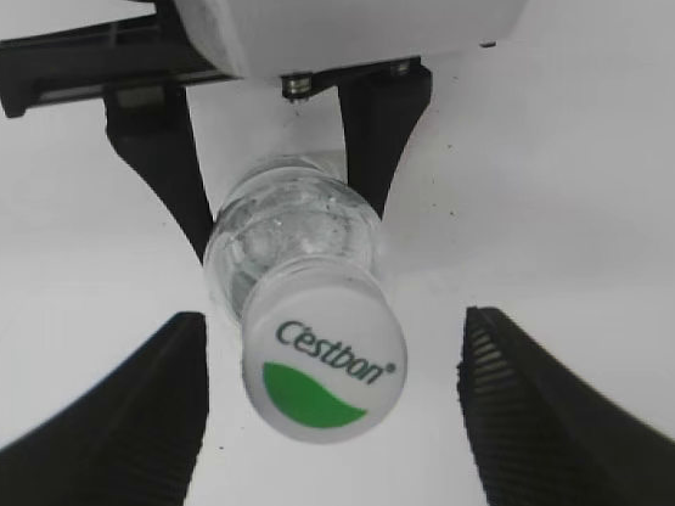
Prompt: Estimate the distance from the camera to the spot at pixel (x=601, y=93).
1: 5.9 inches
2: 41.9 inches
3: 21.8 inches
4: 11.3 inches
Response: 4

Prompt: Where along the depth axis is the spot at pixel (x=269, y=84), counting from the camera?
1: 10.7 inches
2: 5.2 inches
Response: 1

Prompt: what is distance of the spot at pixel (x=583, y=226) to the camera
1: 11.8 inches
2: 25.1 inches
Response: 1

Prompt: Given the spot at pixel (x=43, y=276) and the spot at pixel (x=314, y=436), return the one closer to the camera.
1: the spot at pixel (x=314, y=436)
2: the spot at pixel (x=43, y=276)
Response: 1

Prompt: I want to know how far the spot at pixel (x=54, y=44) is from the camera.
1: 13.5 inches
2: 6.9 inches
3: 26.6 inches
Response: 2

